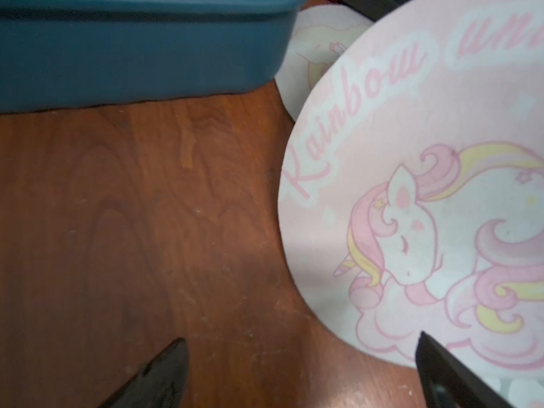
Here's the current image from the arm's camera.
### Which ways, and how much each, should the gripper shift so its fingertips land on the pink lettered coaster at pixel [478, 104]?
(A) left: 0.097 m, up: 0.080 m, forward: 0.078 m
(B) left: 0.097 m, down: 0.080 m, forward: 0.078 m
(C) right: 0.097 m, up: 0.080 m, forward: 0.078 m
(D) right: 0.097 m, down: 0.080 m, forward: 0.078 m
C

